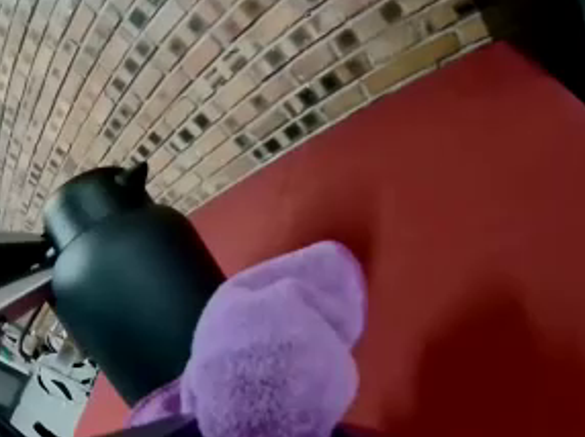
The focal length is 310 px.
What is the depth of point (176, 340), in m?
0.230
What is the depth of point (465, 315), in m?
0.188
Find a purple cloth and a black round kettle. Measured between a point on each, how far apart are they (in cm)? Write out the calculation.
Purple cloth: at (266, 382), depth ≈ 8.4 cm
Black round kettle: at (136, 274), depth ≈ 22.7 cm
Offset in the image plane ≈ 10.3 cm
Depth offset = 22.7 - 8.4 = 14.3 cm
Distance = √(offset in the image plane² + depth offset²) = √(10.3² + 14.3²) = 17.6 cm
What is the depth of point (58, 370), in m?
1.965
